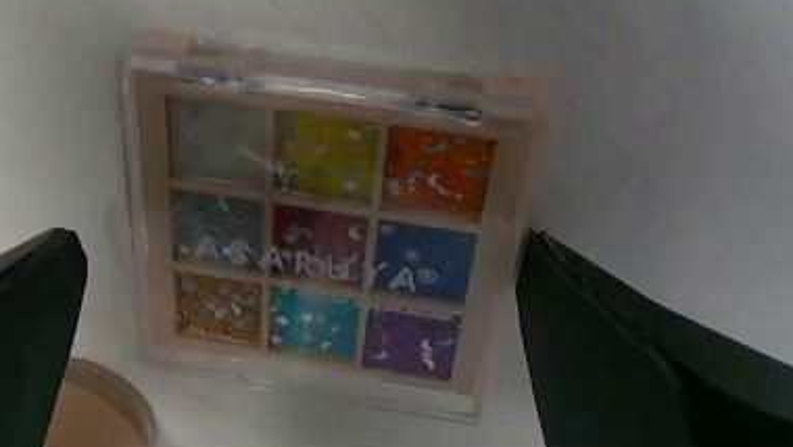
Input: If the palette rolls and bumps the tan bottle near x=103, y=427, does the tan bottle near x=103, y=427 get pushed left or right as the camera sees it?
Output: Left
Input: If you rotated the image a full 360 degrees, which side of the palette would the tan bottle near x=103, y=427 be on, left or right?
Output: Left
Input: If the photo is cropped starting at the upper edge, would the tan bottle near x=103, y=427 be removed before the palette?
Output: No
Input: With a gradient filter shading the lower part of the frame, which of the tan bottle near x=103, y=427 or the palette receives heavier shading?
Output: The tan bottle
